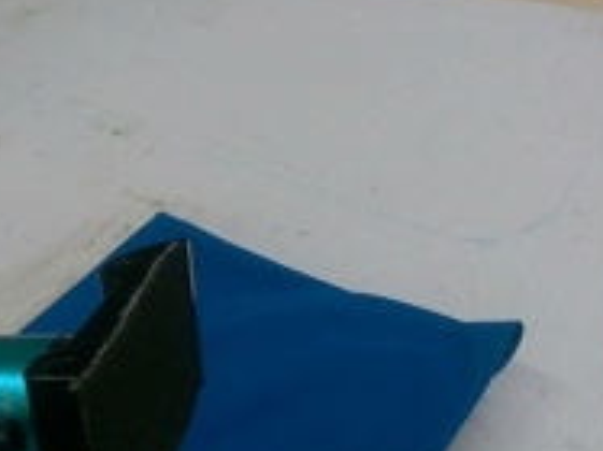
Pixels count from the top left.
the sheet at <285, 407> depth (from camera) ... 22.5 centimetres
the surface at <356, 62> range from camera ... 40.1 centimetres
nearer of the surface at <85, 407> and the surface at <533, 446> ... the surface at <85, 407>
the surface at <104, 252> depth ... 31.2 centimetres
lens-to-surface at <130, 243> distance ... 30.8 centimetres
